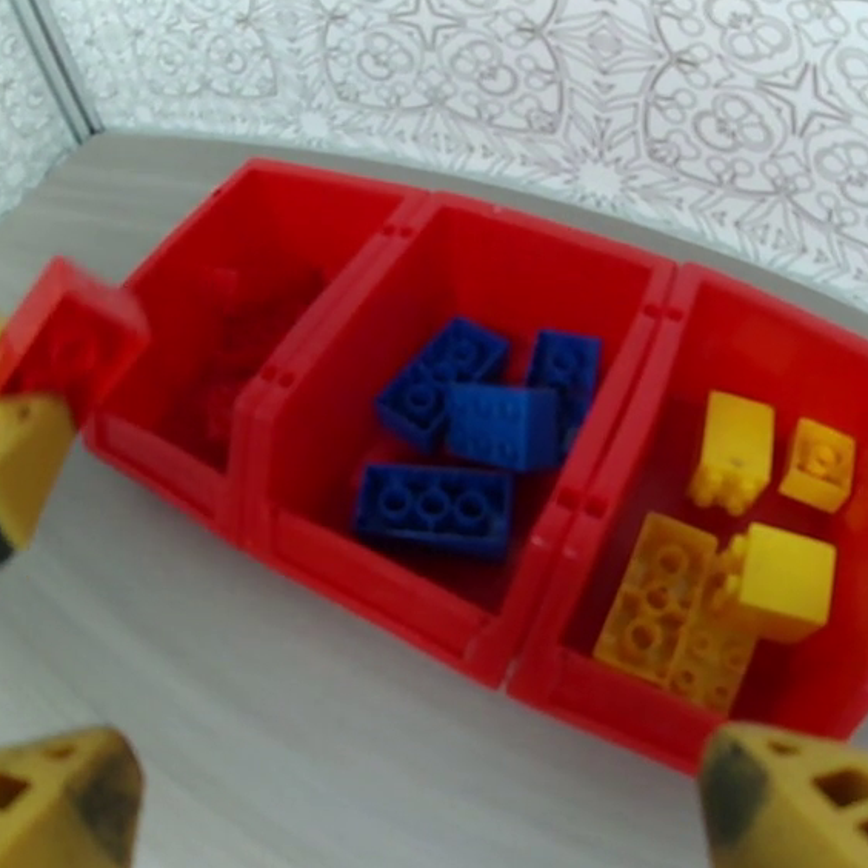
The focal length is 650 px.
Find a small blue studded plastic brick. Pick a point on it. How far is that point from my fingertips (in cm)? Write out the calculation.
Where the fingertips would meet: at (440, 776), depth: about 9.0 cm
Small blue studded plastic brick: at (430, 505), depth: about 27.1 cm
Ahead = object depth - fingertip depth = 27.1 - 9.0 = 18.1 cm
Right of the fingertips: about -0.1 cm
Down from the fingertips: about -2.9 cm
Distance = sqrt(ahead^2 + right^2 + down^2) = sqrt(18.1^2 + (-0.1)^2 + (-2.9)^2) = 18.3 cm
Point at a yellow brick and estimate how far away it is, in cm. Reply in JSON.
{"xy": [737, 437], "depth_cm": 24.9}
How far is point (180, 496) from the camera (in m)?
0.271
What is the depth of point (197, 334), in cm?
34.1
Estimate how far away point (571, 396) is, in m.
0.286
